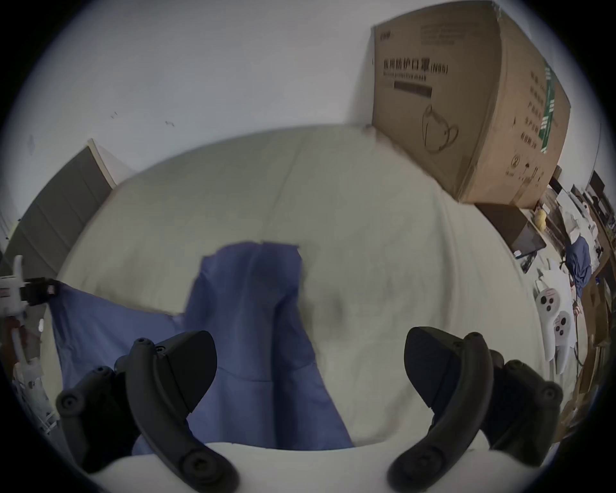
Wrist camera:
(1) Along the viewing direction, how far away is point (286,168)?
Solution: 0.400 m.
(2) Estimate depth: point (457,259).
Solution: 0.214 m.
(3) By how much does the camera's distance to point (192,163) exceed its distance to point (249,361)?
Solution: 0.382 m.
